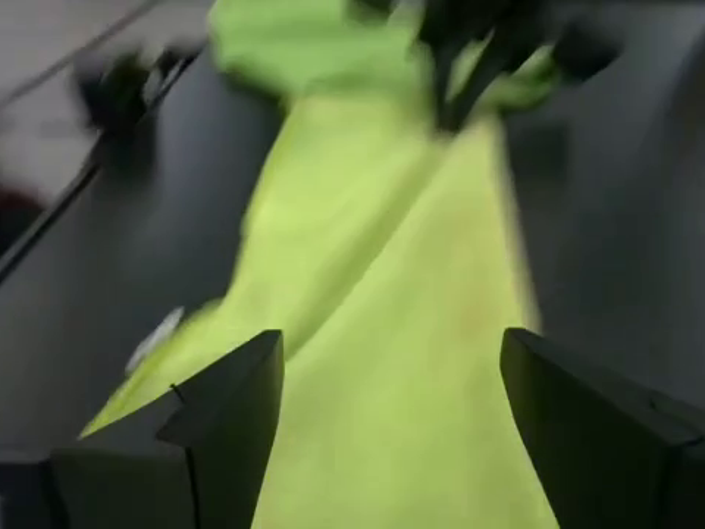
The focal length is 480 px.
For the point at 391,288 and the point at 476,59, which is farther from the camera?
the point at 476,59

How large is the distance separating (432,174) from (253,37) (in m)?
0.244

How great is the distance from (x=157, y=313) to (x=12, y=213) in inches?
21.17

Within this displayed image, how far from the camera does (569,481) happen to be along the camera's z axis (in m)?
0.080

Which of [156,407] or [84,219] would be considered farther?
[84,219]

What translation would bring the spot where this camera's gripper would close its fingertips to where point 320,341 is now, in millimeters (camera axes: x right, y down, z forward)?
(-22, 14, 90)

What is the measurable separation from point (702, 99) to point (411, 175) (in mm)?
288

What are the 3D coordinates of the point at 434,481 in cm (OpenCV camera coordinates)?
(2.7, 7.3, 15.8)

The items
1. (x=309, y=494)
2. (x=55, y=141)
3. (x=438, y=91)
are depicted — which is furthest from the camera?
(x=55, y=141)

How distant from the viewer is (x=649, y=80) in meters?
0.424

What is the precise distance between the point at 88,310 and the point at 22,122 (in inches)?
89.03

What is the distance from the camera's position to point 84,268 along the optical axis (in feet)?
0.763

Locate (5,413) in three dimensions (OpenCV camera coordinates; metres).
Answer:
(-0.130, 0.056, 0.174)

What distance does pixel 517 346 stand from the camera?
0.317 feet

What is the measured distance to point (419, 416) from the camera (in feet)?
0.579

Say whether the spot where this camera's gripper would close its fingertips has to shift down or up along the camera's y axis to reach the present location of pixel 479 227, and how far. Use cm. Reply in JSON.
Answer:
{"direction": "up", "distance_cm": 3.9}

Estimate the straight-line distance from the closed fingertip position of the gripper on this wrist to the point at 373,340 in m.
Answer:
0.094

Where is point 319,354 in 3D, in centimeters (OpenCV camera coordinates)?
(-1.4, 3.7, 19.4)

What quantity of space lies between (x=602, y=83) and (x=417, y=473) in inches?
15.81

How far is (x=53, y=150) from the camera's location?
1.816m

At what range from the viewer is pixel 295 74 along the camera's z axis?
37.4cm

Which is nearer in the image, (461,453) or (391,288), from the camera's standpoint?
(461,453)

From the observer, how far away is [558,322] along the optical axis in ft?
0.697

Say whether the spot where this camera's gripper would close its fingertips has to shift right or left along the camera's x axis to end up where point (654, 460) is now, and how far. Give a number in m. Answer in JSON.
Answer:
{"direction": "right", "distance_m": 0.030}

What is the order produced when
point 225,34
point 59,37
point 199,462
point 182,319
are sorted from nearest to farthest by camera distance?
point 199,462 < point 182,319 < point 225,34 < point 59,37

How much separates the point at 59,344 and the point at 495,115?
327mm

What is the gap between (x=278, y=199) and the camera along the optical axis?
27.0cm
